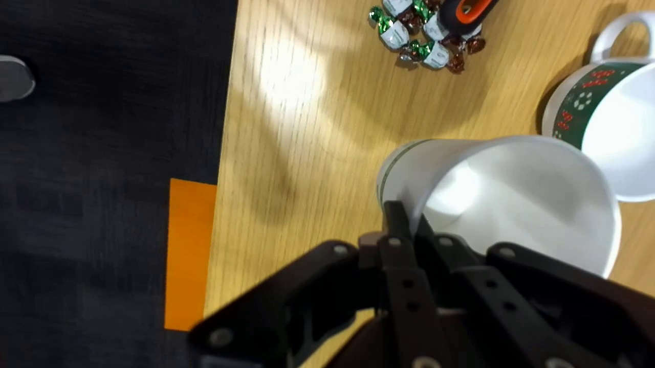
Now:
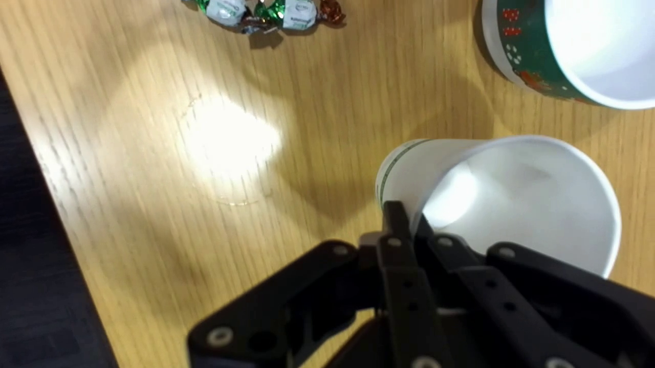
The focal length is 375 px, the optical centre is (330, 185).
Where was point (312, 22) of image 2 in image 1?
[442, 66]
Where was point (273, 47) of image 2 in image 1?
[409, 69]
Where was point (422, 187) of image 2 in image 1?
moved
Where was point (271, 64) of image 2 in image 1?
[403, 79]
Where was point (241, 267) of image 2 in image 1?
[321, 200]
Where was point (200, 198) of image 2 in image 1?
[317, 146]
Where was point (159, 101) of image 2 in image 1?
[323, 75]
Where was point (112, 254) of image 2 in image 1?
[245, 160]
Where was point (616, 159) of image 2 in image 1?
hidden
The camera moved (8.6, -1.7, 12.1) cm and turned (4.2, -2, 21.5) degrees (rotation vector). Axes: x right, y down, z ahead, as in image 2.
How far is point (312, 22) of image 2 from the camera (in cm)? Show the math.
In image 1: (442, 66)
Lens distortion: small
With the camera's turn undone = (442, 66) rotated by (-4.2, 2, -21.5) degrees = (407, 60)
Parallax in x = 407 - 312 = 95 px
Pixels from centre = 407 - 330 = 77 px
Depth = (focal length * move right - pixels from centre * move ahead) / parallax = (375 * 8.6 - 77 * 12.1) / 95 = (3225 - 931.7) / 95 = 2293.3 / 95 = 24.1 cm
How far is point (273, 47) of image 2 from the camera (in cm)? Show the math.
In image 1: (409, 69)
Lens distortion: small
With the camera's turn undone = (409, 69) rotated by (-4.2, 2, -21.5) degrees = (378, 75)
Parallax in x = 378 - 273 = 105 px
Pixels from centre = 378 - 330 = 48 px
Depth = (focal length * move right - pixels from centre * move ahead) / parallax = (375 * 8.6 - 48 * 12.1) / 105 = (3225 - 580.8) / 105 = 2644.2 / 105 = 25.2 cm
